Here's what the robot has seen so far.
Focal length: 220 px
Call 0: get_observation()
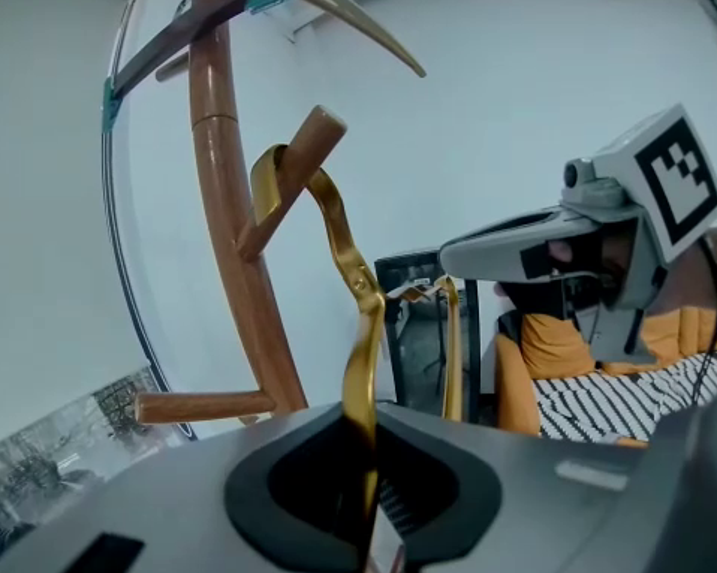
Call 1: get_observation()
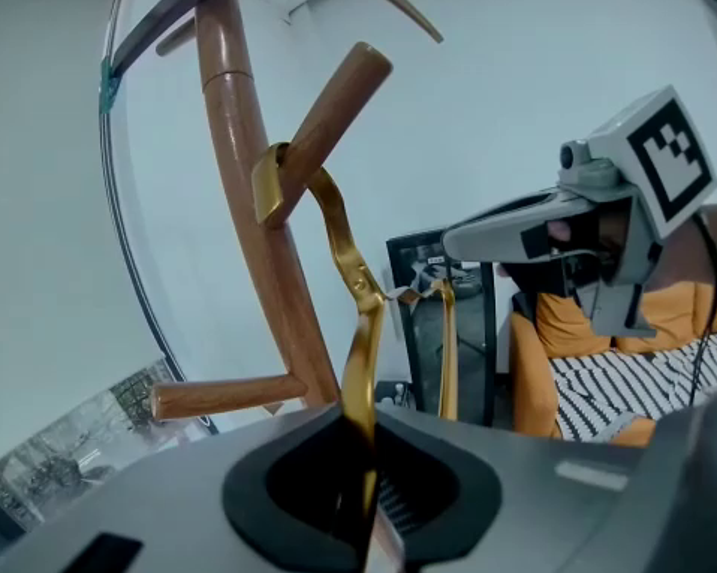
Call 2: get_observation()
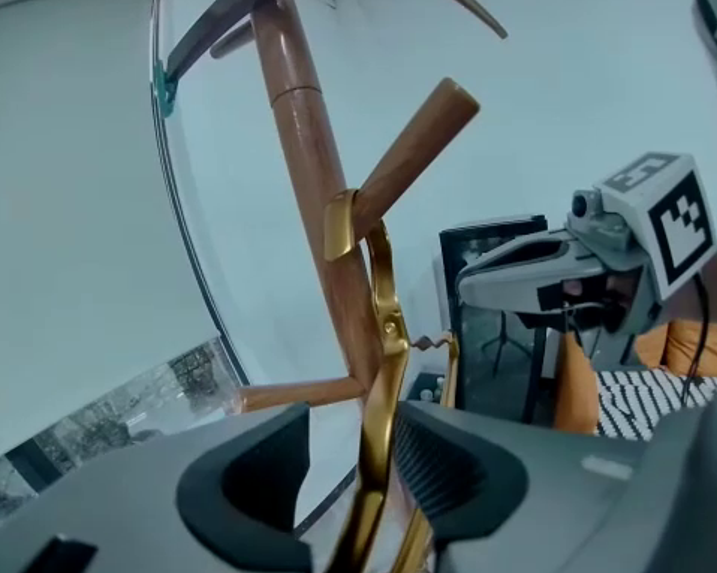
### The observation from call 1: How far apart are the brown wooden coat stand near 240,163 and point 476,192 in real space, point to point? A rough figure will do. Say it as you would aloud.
One hundred twenty-two centimetres

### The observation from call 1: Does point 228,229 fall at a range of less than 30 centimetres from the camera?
No

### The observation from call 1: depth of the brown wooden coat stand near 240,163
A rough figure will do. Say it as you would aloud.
Ten centimetres

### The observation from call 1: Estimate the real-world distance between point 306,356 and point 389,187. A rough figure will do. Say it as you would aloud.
One hundred twenty-three centimetres

